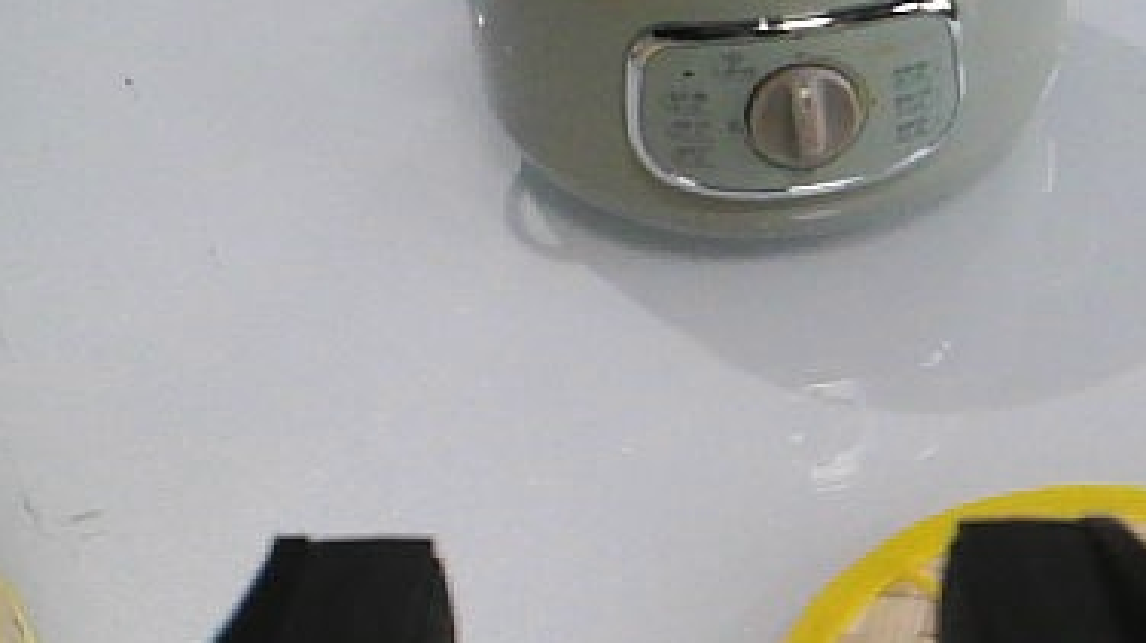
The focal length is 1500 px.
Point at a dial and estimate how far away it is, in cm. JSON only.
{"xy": [803, 114], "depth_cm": 51.5}
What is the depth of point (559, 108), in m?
0.558
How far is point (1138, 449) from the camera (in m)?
0.511
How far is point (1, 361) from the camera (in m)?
0.590
